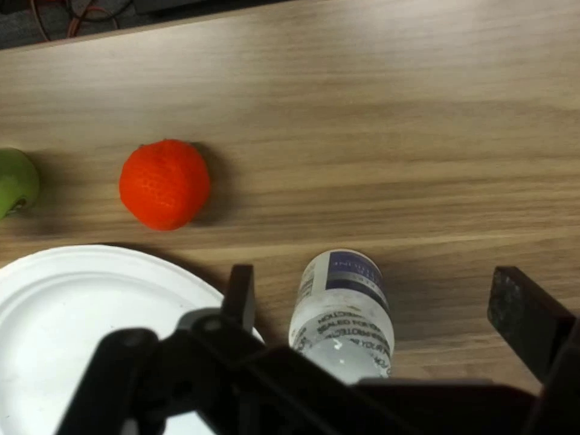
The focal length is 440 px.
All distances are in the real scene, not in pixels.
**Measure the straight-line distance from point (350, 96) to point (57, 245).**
Roughly 0.196 m.

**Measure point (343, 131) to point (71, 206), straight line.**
Roughly 0.166 m.

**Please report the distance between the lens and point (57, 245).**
Roughly 0.272 m.

